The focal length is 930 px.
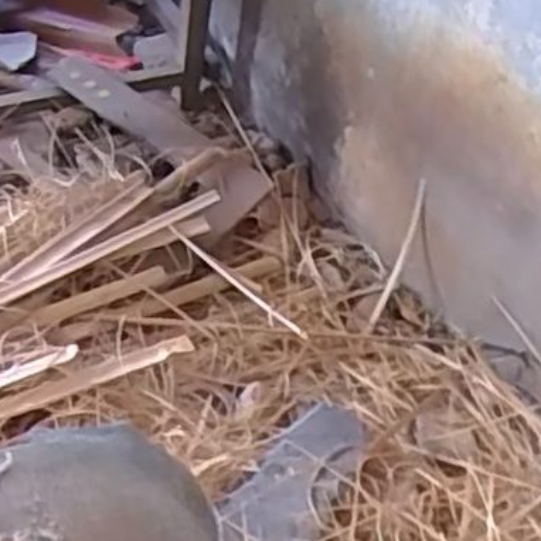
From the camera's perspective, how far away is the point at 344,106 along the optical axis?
1192 mm

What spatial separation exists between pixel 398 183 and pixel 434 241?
82 millimetres

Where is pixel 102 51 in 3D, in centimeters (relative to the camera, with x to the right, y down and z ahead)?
(-28.4, -37.1, 153.1)

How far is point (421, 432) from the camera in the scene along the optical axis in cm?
101.1

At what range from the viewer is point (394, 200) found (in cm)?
116.5

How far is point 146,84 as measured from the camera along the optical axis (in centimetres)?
138.0

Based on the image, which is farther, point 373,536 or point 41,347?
point 41,347

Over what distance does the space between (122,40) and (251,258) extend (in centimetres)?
57.0

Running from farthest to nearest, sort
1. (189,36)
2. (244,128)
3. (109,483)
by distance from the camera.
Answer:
(244,128), (189,36), (109,483)

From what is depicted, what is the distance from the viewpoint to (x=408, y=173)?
111.5 cm

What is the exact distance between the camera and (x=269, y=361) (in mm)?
1096

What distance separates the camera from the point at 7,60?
144.8 centimetres

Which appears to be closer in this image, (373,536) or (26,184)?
(373,536)

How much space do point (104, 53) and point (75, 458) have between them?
1.24 meters

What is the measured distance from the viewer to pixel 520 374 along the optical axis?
1055mm

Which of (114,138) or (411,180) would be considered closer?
(411,180)

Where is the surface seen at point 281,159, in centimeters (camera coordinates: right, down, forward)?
(1.5, -15.9, 132.7)

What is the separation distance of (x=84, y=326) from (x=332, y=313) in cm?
29.9

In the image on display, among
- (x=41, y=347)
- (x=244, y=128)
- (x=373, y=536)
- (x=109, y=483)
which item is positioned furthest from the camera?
(x=244, y=128)

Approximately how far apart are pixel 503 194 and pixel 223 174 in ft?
1.30

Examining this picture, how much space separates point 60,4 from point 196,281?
0.67m

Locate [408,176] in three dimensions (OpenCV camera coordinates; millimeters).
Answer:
(163, -113, 1121)

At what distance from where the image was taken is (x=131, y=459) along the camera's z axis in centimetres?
41.4
